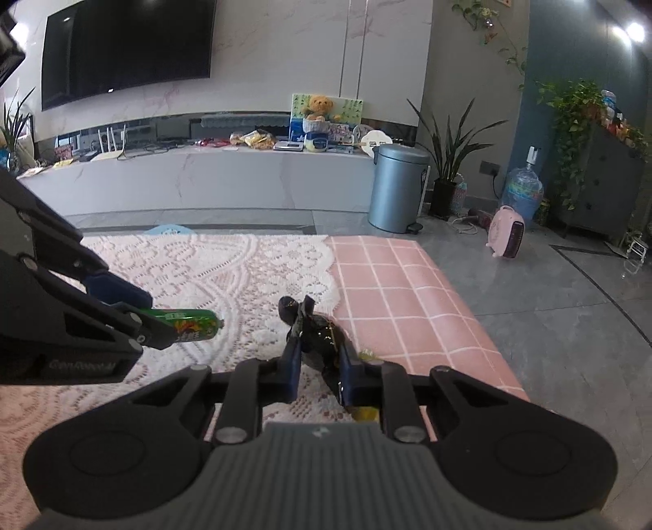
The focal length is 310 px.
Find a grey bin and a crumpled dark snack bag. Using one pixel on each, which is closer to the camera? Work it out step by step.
Grey bin: pixel (397, 188), depth ~ 132.4 cm
Crumpled dark snack bag: pixel (322, 338), depth ~ 12.9 cm
Depths: 12.9 < 132.4
Answer: crumpled dark snack bag
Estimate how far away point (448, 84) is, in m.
1.480
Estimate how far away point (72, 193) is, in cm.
128.0
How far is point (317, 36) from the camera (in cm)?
125.5
